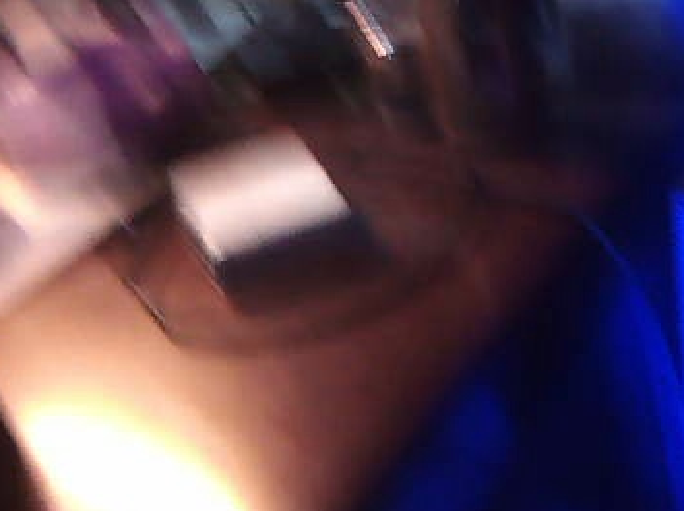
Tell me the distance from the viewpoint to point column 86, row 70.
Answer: 64.3cm
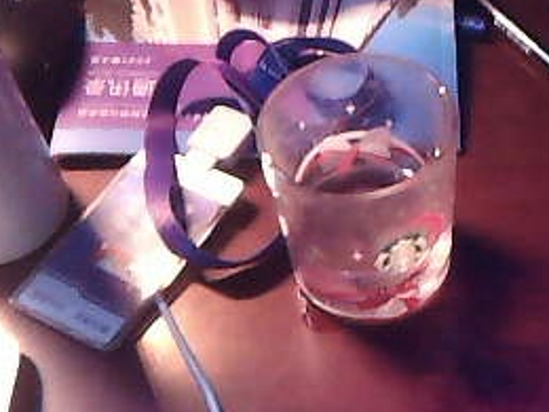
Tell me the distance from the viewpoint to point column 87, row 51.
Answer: 54.4cm
